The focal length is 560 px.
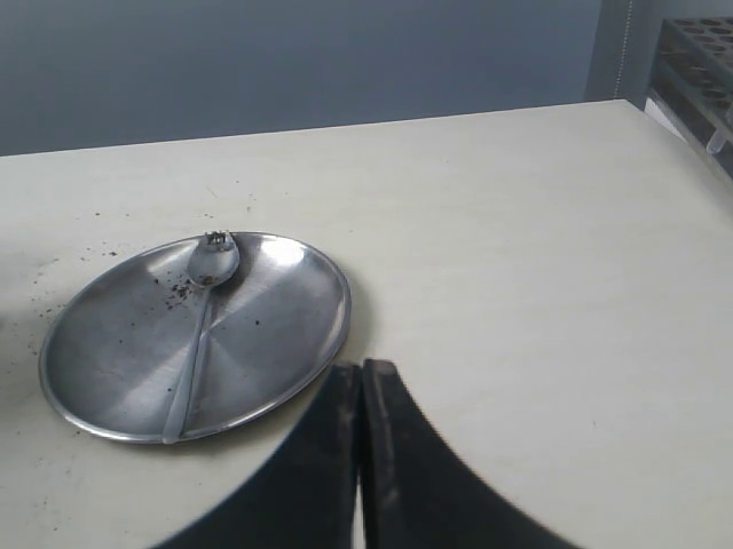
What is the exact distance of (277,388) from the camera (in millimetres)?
349

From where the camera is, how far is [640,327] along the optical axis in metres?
0.38

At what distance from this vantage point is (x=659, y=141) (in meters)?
0.59

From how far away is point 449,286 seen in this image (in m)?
0.42

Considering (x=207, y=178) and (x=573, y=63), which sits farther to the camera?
(x=573, y=63)

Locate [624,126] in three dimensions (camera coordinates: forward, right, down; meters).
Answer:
(0.629, 0.287, -0.139)

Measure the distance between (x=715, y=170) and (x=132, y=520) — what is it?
529 mm

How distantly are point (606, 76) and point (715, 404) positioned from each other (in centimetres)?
69.3

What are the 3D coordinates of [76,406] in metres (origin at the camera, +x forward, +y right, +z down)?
(0.338, -0.172, 0.092)

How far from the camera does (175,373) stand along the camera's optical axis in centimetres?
36.8

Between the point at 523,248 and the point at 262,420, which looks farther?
the point at 523,248

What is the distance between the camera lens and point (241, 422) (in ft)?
1.05

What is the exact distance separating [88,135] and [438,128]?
0.53m

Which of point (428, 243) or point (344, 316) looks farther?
point (428, 243)

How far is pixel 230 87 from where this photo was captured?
82.7cm

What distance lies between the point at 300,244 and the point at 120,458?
0.653 ft

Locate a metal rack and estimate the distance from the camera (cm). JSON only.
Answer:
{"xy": [698, 56], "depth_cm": 54.3}

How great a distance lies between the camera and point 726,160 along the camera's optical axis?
49.8 centimetres
